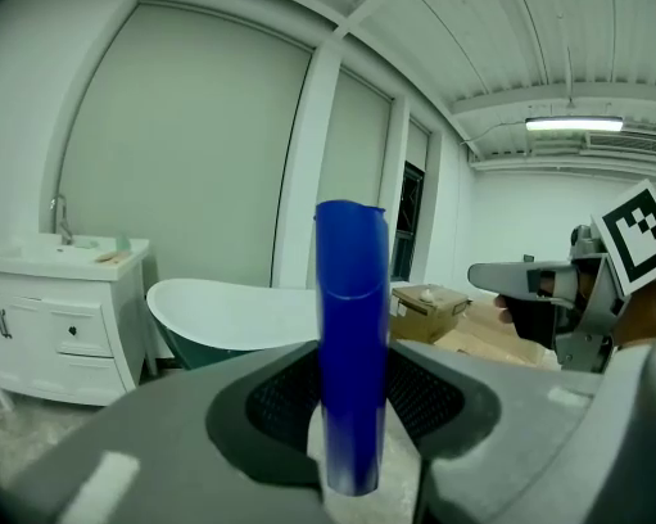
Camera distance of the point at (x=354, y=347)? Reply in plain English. Maybe 0.09 metres.
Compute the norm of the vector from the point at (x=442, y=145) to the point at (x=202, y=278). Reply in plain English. It's about 2.90 metres.
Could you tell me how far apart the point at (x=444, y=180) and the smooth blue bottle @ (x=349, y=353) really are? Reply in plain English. Looks like 2.76 metres.
